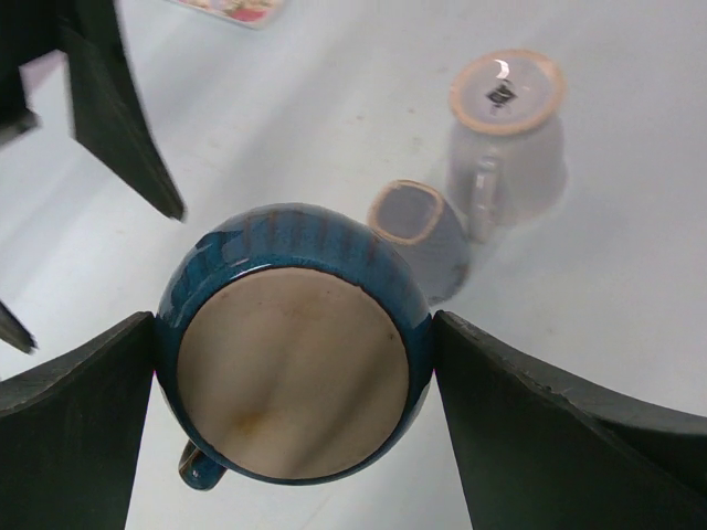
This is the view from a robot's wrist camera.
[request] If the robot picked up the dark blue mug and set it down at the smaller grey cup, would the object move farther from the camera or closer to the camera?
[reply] Farther.
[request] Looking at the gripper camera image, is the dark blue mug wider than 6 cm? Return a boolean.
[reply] True
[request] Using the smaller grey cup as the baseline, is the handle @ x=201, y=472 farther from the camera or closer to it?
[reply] Closer.
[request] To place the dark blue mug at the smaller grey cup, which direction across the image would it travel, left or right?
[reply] Right.
